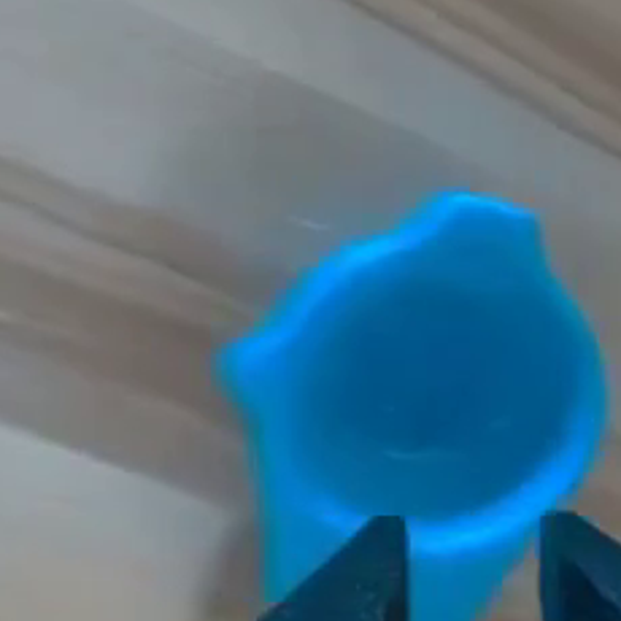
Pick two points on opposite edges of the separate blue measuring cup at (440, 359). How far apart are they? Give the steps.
Real size ≈ 8.7 cm
Edge pixels: (273, 600), (536, 223)
Apparent size = √((536 - 273)² + (600 - 223)²) = 460 px
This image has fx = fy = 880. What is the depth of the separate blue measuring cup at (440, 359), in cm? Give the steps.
Distance = focal length · real size / apparent size = 880 · 8.7 / 460 = 16.6 cm
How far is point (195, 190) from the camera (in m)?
0.174
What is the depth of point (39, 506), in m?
0.191
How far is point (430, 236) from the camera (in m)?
0.143
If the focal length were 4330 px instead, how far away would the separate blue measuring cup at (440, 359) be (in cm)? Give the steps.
Distance = focal length · real size / apparent size = 4330 · 8.7 / 460 = 81.9 cm
